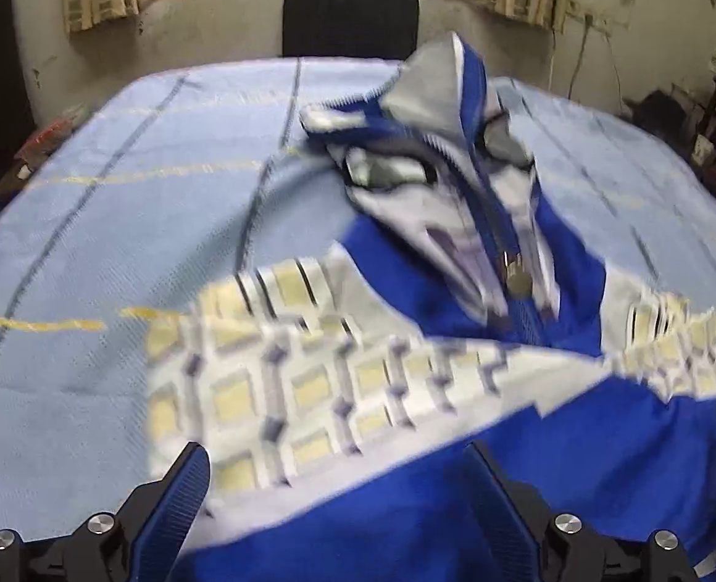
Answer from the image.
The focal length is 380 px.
How far from the camera would you say point (x=479, y=202) is? Tell me briefly. The distance between the lens and point (x=479, y=202) is 20.5 cm.
How much distance separates the camera from point (x=128, y=375)? Tell me briefly. Looking through the camera, point (x=128, y=375) is about 15.0 cm away.
What's the z-distance of point (x=513, y=453) from the camera? Tell me briefly. The depth at point (x=513, y=453) is 12.7 cm.
From the camera, how far is point (x=463, y=294)? Tell me briefly. The camera sees point (x=463, y=294) at a depth of 18.1 cm.
does point (x=599, y=486) sit closer to the lens than point (x=614, y=91) does Yes.
I need the actual distance from point (x=128, y=375) to point (x=479, y=202), not the on-screen one. Tell me briefly. Straight-line distance, point (x=128, y=375) to point (x=479, y=202): 20.4 cm.
